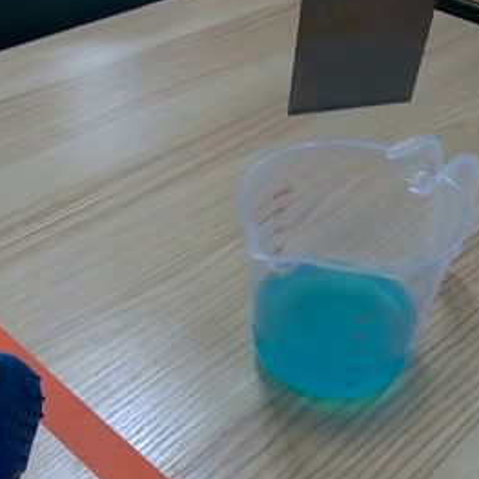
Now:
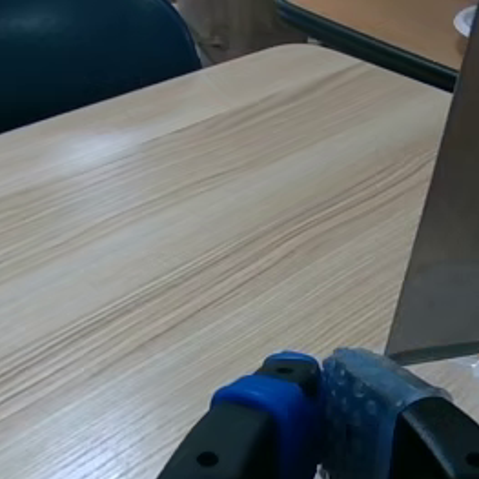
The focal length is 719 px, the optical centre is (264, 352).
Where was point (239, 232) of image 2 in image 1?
[237, 109]
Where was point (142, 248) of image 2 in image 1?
[160, 120]
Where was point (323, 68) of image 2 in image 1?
out of view
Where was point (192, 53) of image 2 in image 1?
out of view
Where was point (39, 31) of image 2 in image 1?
out of view
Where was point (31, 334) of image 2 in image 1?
[77, 177]
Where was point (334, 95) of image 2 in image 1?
hidden
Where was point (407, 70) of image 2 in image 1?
out of view
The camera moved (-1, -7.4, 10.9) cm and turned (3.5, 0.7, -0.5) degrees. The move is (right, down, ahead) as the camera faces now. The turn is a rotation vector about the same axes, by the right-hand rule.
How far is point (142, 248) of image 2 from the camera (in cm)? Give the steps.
Match in image 1: (160, 120)
Lens distortion: small
Without the rotation = (160, 120) rotated by (-3.5, -0.7, 0.5) degrees = (155, 166)
Parallax in y = 166 - 248 = -82 px
Pixels from centre = 166 - 352 = -186 px
Depth = (focal length × move down - pixels from centre × move ahead) / parallax = (719 × (-7.4) - (-186) × 10.9) / (-82) = (-5320.6 - (-2027.4)) / (-82) = -3293.2 / (-82) = 40.2 cm
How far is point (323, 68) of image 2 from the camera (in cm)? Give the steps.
Match in image 1: out of view, so can't triangulate
Depth by eye ≈ 60.5 cm
